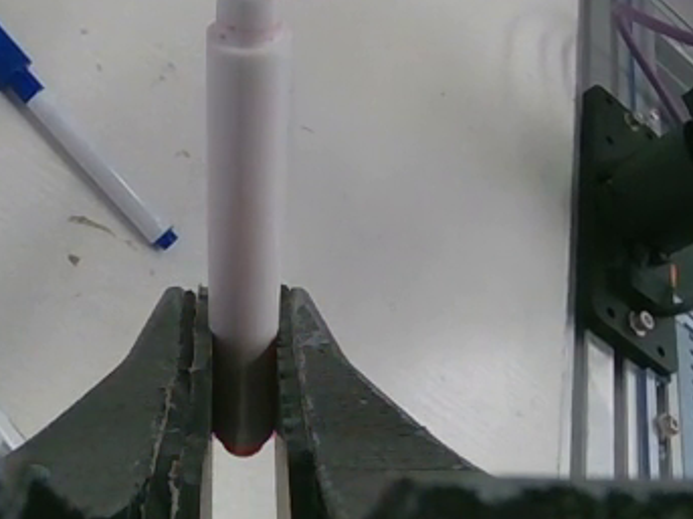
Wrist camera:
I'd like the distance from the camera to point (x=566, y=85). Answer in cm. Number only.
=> 57.5
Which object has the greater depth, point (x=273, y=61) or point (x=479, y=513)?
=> point (x=273, y=61)
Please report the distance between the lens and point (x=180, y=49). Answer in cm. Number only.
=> 36.3
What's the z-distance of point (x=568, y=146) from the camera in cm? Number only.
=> 54.3
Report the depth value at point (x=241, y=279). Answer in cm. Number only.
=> 11.0
